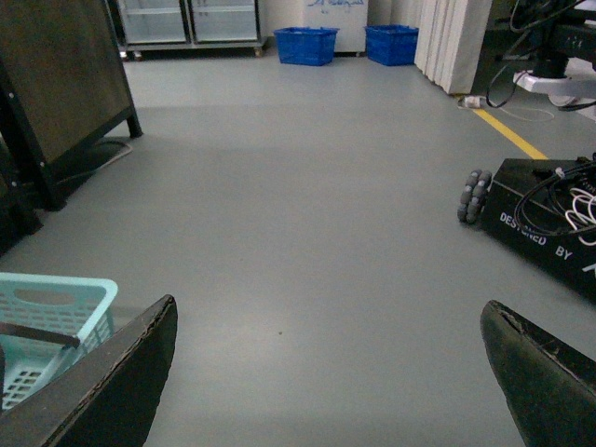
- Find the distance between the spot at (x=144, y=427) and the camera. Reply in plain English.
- In this image, the depth of the spot at (x=144, y=427) is roughly 3.2 inches.
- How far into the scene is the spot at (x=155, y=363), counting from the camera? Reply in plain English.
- By my estimate, the spot at (x=155, y=363) is 3.3 inches from the camera.
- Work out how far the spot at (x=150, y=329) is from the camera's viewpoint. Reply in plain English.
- The spot at (x=150, y=329) appears at a camera distance of 3.2 inches.
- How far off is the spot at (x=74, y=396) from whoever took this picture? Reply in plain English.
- The spot at (x=74, y=396) is at a depth of 2.5 inches.
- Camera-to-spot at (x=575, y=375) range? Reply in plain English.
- The picture puts the spot at (x=575, y=375) at a depth of 2.7 inches.
